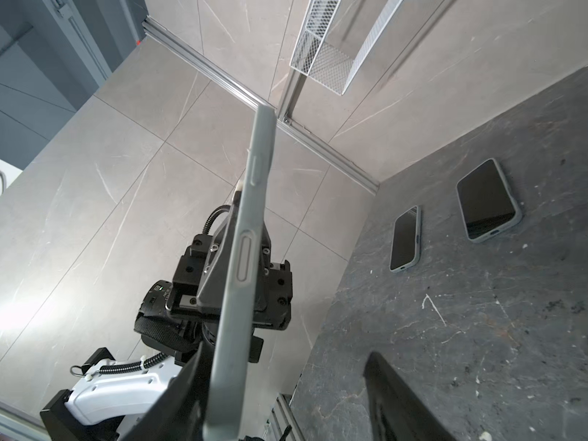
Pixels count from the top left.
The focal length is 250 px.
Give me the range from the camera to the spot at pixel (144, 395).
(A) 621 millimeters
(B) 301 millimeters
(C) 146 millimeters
(B)
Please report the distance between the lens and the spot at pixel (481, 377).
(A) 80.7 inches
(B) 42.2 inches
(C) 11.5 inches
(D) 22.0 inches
(C)
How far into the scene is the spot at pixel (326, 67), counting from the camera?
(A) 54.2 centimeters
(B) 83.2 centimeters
(A)
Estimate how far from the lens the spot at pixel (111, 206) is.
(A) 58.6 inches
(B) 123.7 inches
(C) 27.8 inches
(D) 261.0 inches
(C)
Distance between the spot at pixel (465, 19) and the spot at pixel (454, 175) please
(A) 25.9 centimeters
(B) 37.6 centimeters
(A)
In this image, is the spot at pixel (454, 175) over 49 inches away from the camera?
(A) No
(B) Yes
(A)
